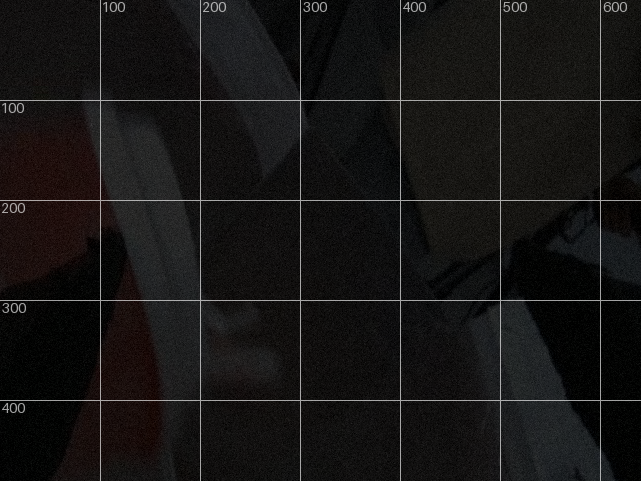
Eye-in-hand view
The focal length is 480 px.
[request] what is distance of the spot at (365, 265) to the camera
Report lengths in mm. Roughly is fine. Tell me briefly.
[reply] The spot at (365, 265) sits about 247 millimeters away.
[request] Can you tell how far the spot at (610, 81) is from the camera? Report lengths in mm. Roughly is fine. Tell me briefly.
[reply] Looks like 746 millimeters.
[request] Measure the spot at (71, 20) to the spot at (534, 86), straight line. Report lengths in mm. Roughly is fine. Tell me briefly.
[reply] ~717 millimeters
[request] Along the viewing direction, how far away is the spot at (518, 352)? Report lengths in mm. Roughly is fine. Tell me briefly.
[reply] 228 millimeters.
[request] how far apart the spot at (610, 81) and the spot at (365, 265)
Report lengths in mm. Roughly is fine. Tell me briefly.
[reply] Straight line: 670 millimeters.
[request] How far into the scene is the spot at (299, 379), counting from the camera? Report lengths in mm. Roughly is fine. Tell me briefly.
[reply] It's roughly 277 millimeters from the lens.
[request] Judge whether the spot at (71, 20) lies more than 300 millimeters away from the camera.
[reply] No
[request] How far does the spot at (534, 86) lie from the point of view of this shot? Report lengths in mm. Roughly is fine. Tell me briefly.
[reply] Maybe 776 millimeters.
